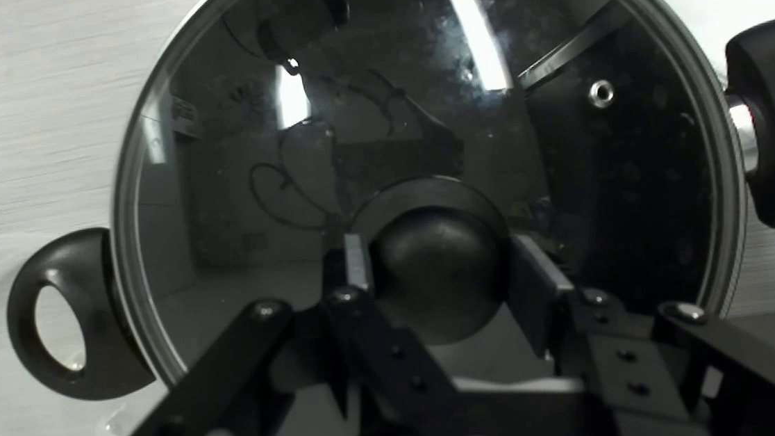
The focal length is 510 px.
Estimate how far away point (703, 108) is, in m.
0.189
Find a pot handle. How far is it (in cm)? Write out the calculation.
Pixel: (67, 266)
Endpoints: (46, 245), (94, 399)
Apparent size = sqrt((94 - 46)**2 + (399 - 245)**2) = 161 px
Physical size ~ 7.6 cm
Distance from the camera = focal length * physical size / apparent size = 510 * 7.6 / 161 = 24.1 cm
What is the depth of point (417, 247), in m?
0.151
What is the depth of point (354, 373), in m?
0.104
